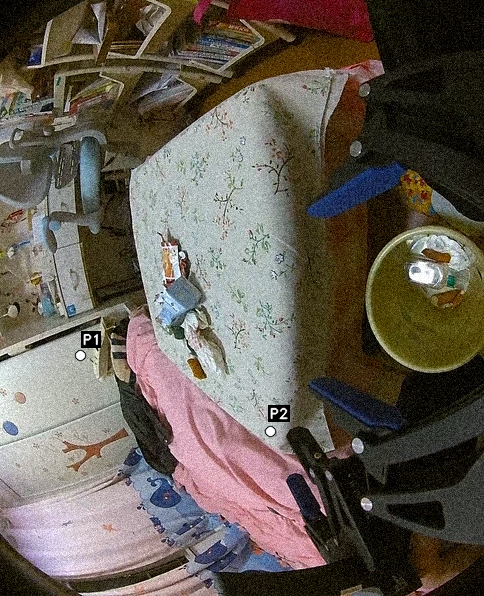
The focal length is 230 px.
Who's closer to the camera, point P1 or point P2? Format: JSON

{"value": "point P2"}

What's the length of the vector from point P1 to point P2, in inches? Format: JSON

{"value_in": 53.3}

